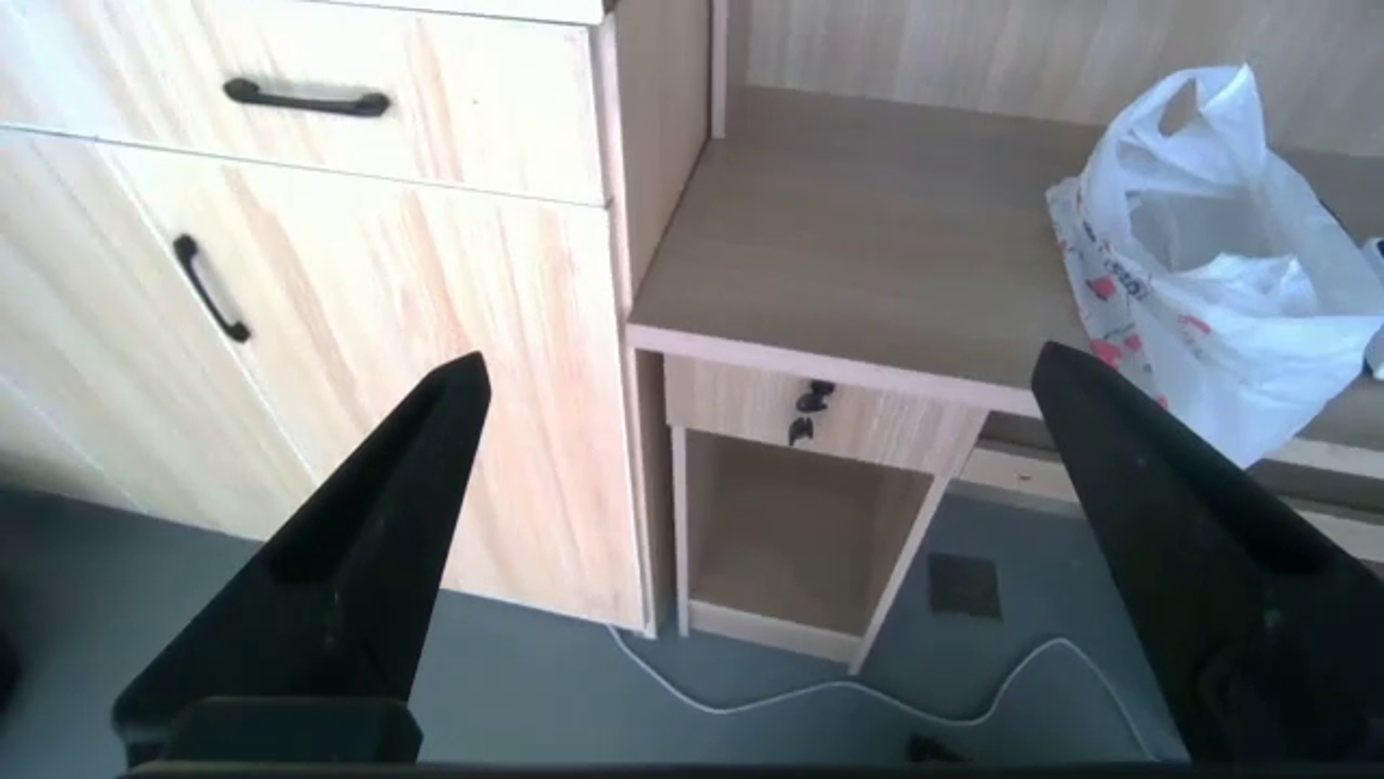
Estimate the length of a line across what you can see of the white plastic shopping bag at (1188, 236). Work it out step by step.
Actual size ≈ 28.9 cm
Opposite edges: (1116, 119), (1304, 425)
Size in the image = √((1304 − 1116)² + (425 − 119)²) = 359 px
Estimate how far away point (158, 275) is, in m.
0.678
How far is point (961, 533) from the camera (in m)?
1.184
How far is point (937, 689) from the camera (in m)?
1.044
